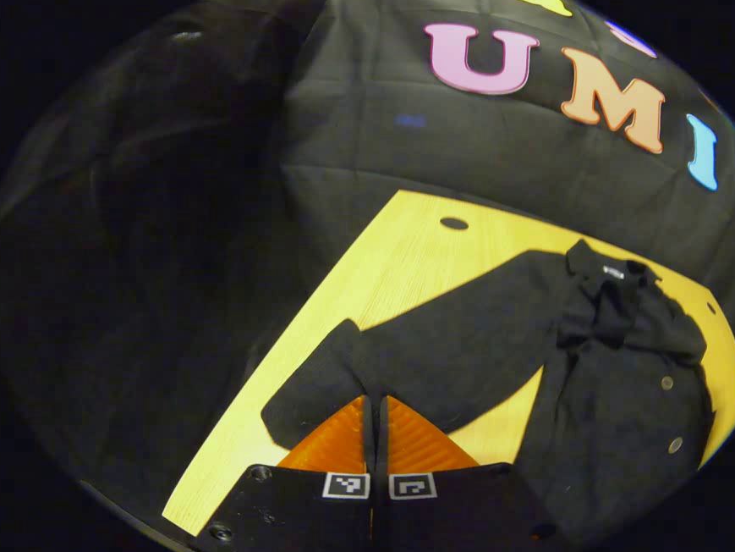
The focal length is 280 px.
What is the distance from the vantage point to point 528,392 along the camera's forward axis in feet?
0.599

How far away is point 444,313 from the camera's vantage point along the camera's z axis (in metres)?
0.260

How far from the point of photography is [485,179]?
620mm

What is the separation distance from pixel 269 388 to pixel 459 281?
9.82 inches

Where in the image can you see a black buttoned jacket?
[617,401]

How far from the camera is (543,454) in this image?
126 mm

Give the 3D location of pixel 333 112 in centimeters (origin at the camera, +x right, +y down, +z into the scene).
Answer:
(-10.5, -54.5, 64.2)

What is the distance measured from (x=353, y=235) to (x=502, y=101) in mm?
669

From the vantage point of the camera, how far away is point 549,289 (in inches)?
11.18

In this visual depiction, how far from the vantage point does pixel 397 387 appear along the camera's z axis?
190 mm

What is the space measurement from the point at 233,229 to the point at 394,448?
0.634 m

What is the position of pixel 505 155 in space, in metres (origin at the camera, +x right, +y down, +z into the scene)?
(0.349, -0.358, 0.557)

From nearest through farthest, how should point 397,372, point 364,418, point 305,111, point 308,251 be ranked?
point 364,418 → point 397,372 → point 305,111 → point 308,251

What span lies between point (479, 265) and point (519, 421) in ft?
0.790

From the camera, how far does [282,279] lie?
86.7 cm

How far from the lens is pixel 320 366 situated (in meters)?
0.198

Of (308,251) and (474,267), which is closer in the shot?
(474,267)

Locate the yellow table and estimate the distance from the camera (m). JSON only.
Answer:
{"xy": [397, 257], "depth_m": 0.352}

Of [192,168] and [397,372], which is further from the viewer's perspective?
[192,168]
